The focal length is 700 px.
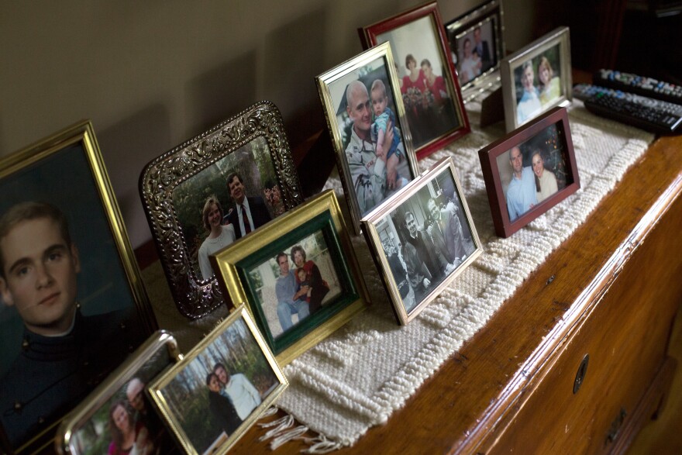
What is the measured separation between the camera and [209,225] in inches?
30.5

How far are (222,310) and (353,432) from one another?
243 mm

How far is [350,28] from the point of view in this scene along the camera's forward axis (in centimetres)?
111

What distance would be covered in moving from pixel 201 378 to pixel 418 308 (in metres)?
0.28

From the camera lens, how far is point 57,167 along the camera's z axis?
24.2 inches

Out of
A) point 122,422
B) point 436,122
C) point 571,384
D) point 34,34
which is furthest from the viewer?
point 436,122

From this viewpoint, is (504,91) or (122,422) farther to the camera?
(504,91)

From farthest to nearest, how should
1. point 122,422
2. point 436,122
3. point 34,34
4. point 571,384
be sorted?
point 436,122 → point 571,384 → point 34,34 → point 122,422

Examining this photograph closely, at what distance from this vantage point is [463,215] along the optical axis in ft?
2.85

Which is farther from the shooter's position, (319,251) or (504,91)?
(504,91)

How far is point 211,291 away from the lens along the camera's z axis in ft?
2.62

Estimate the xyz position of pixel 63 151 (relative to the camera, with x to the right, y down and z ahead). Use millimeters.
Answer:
(-246, -67, 616)

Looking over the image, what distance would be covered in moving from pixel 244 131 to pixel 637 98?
732mm

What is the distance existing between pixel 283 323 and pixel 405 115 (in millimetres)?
388

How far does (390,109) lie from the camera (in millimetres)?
944

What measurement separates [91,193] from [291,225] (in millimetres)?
203

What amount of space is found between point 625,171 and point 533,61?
231 millimetres

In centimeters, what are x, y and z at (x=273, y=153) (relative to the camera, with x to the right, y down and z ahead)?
(-8, -9, 83)

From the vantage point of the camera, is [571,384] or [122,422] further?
[571,384]

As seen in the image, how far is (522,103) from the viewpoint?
3.69 ft

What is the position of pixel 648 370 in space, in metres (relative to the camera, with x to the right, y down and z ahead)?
(0.61, 0.28, 1.37)

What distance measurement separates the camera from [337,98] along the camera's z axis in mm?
868

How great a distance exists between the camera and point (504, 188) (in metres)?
0.92
